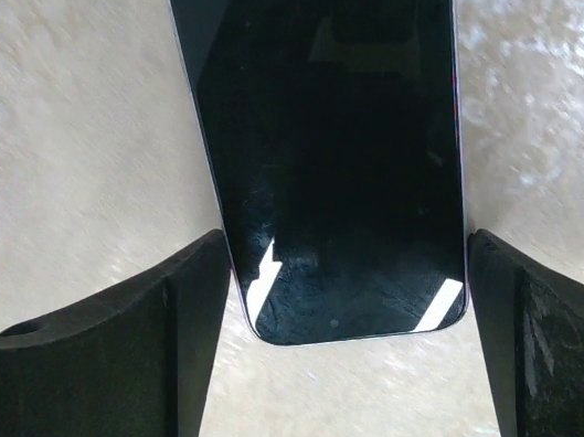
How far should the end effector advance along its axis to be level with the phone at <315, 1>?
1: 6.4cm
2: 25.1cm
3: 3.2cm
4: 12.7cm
3
